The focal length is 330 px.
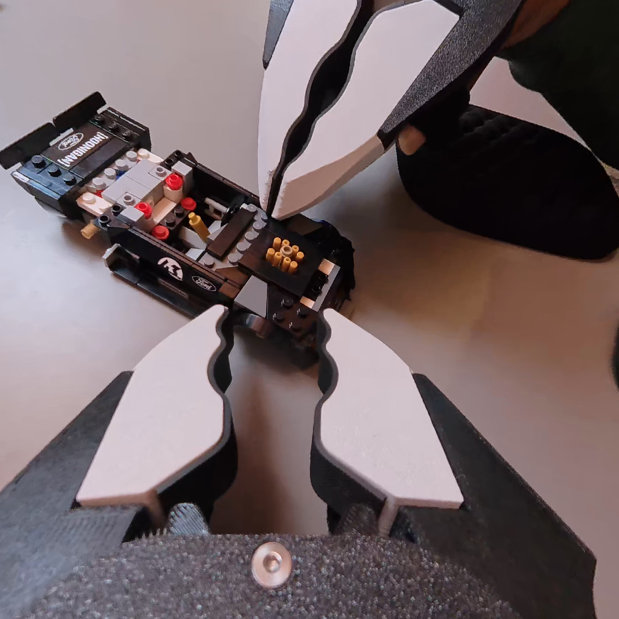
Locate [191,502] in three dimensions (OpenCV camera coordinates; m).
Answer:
(-0.025, 0.040, 0.063)

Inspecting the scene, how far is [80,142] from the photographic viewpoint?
15.6 centimetres

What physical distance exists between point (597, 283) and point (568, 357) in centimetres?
8.1

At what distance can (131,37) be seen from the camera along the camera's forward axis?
0.250m

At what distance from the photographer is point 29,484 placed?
0.055 metres

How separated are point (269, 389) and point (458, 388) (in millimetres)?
105

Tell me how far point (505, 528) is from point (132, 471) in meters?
0.069

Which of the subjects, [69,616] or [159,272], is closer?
[69,616]

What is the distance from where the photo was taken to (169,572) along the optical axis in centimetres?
4.3

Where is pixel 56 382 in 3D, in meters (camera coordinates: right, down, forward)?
(-0.107, 0.031, 0.127)

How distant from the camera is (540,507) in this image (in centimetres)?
6.3

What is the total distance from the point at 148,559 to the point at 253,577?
16mm

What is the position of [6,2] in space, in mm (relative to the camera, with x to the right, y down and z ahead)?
(-212, -211, 229)

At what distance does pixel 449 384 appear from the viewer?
0.613ft

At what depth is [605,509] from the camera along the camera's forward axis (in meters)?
0.178

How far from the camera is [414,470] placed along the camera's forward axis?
6.7 cm

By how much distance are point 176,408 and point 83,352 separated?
9.2 centimetres

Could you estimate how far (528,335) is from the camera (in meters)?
0.222

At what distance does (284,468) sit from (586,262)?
27.6 cm
